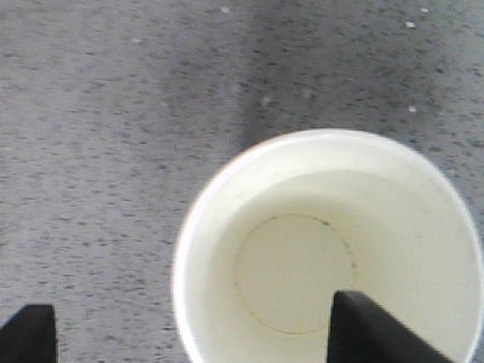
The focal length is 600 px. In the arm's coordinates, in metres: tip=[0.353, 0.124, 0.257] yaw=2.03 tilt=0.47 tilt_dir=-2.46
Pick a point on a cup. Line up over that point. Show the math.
Cup: at (317, 212)
Where the gripper would land: (212, 296)
Error right in the picture ≈ 0.043 m
Error up in the picture ≈ 0.030 m
Picture right, in the arm's axes = (cos(yaw), sin(yaw)) = (cos(2.03), sin(2.03)) = (-0.443, 0.896)
Picture up, in the arm's axes = (-sin(yaw), cos(yaw)) = (-0.896, -0.443)
Move = error right × picture right + error up × picture up = 0.043 × (-0.443, 0.896) + 0.030 × (-0.896, -0.443) = (-0.046, 0.025) m
Target = tip + move = (0.353, 0.124) + (-0.046, 0.025) = (0.307, 0.149) m
Length of the move = √((-0.046)² + 0.025²) = 0.052 m
Lined up already (within 0.02 m)? 0.052 ≥ 0.02, so no
